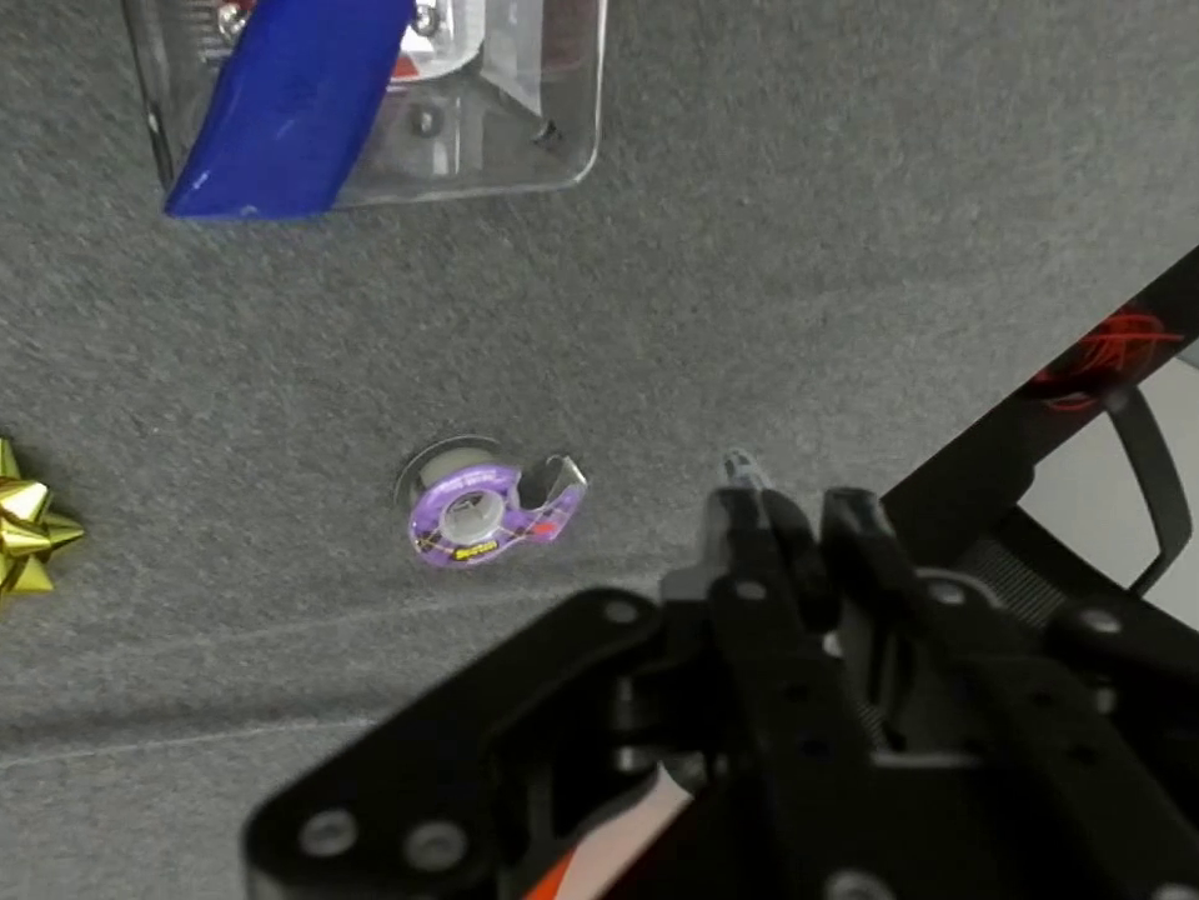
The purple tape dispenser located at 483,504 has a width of 8.3 cm.
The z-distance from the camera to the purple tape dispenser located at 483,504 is 42.1 cm.
